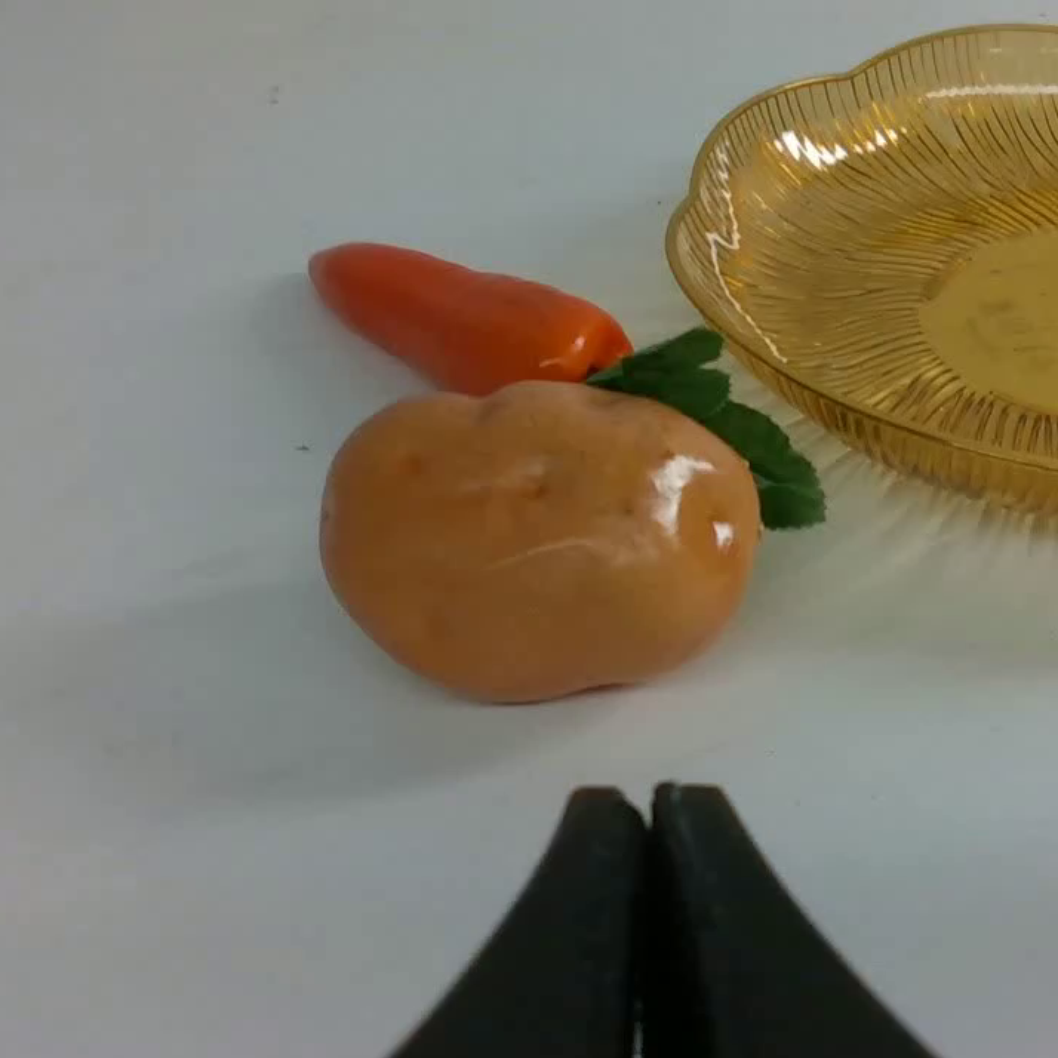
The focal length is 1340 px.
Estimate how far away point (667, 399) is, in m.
0.30
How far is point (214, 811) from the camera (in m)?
0.28
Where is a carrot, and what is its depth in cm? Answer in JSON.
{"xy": [488, 331], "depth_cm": 35.2}
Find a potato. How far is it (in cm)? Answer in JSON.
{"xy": [541, 523], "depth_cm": 25.6}
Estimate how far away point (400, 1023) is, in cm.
23.8
